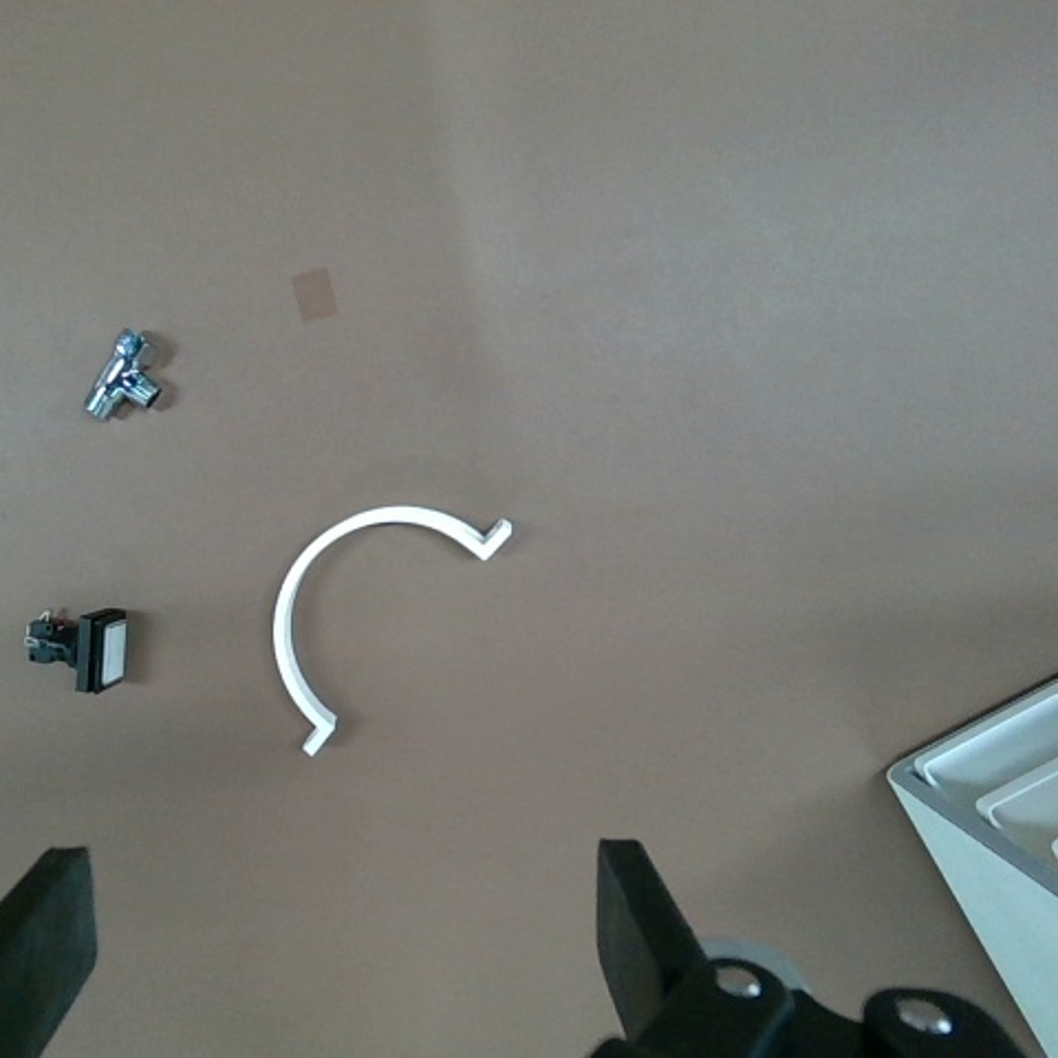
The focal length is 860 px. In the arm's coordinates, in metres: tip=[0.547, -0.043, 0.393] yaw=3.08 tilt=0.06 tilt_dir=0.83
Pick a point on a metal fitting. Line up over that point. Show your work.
Metal fitting: at (120, 384)
Spot straight below the gripper: (411, 552)
Error right in the picture ≈ -0.182 m
Error up in the picture ≈ 0.110 m
Picture right, in the arm's axes = (cos(yaw), sin(yaw)) = (cos(3.08), sin(3.08)) = (-0.998, 0.062)
Picture up, in the arm's axes = (-sin(yaw), cos(yaw)) = (-0.062, -0.998)
Move = error right · picture right + error up · picture up = -0.182 · (-0.998, 0.062) + 0.110 · (-0.062, -0.998) = (0.175, -0.121) m
Target = tip + move = (0.547, -0.043) + (0.175, -0.121) = (0.722, -0.164) m
Length of the move = √(0.175² + (-0.121)²) = 0.213 m
Lined up before moving (within 0.02 m)? 0.213 ≥ 0.02, so no
